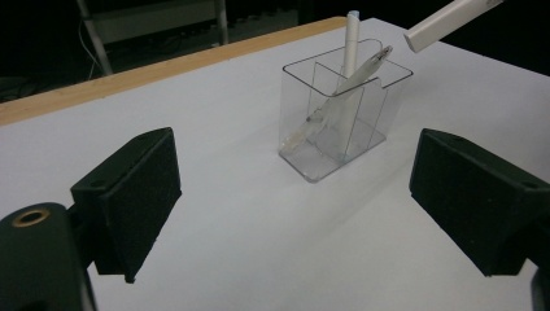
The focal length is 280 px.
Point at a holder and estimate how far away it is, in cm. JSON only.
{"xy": [363, 108], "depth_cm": 25.6}
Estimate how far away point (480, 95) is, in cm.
42.2
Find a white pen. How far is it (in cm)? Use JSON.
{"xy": [322, 118], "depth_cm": 23.3}
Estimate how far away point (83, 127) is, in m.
0.339
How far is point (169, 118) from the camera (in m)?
0.357
